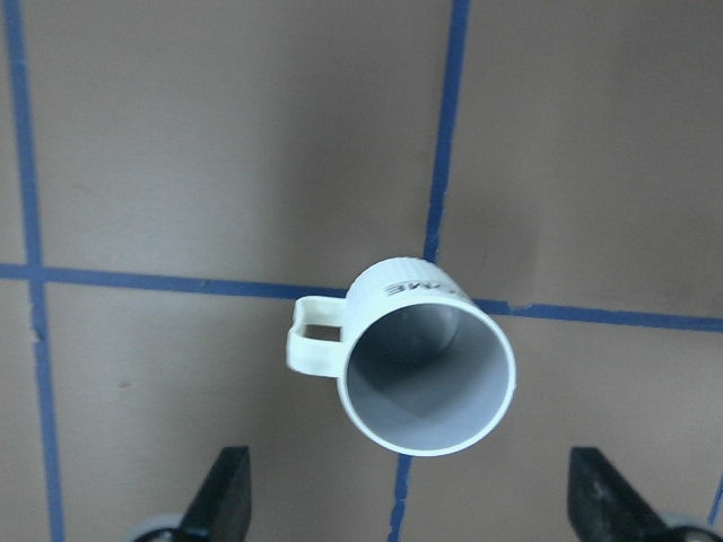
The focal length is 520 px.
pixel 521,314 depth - 39 centimeters.
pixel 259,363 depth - 39 centimeters.
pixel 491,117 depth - 35 centimeters.
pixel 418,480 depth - 42 centimeters.
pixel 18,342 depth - 37 centimeters.
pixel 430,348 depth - 36 centimeters.
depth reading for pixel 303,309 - 35 centimeters.
